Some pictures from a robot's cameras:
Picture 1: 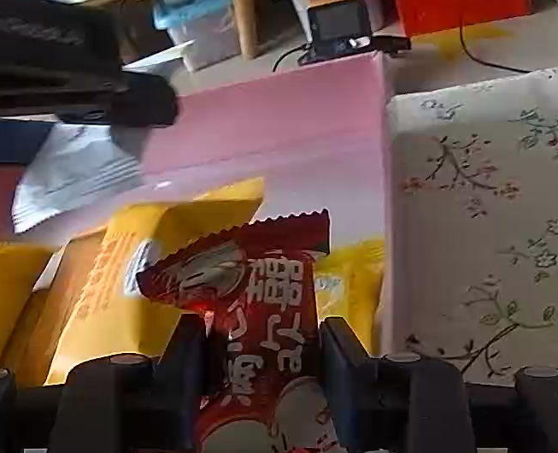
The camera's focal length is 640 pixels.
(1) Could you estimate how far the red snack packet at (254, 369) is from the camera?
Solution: 12.5 cm, roughly.
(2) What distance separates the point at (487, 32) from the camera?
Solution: The camera is 97.7 cm from the point at (487, 32).
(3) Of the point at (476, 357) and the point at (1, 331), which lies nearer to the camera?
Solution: The point at (476, 357) is in front.
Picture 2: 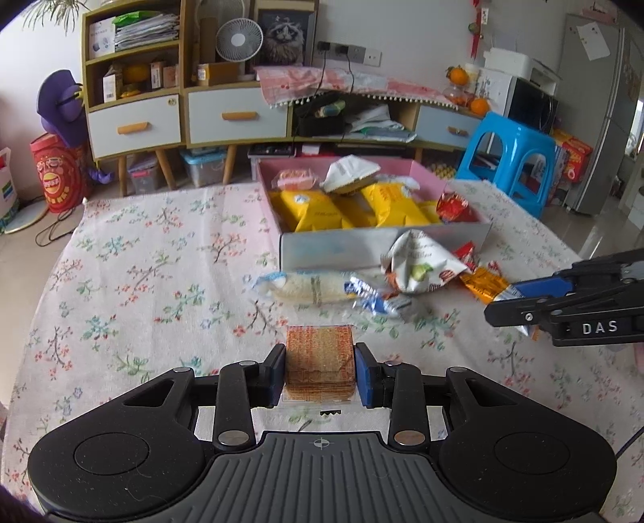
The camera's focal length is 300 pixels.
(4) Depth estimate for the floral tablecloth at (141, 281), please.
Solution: Around 25.9 cm.
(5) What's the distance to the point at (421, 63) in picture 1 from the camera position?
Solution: Approximately 96.7 cm.
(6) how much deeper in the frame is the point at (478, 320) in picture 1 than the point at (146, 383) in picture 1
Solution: I'd say 12.7 cm.
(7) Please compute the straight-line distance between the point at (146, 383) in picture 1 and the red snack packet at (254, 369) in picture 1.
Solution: That's roughly 3.0 cm.
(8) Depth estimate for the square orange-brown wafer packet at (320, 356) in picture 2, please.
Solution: Somewhere near 13.3 cm.
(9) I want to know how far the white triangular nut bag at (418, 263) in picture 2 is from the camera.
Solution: Somewhere near 24.3 cm.
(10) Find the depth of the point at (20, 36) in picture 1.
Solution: The depth is 12.8 cm.
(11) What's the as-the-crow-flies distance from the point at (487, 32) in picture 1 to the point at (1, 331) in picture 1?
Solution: It's about 92.8 cm.
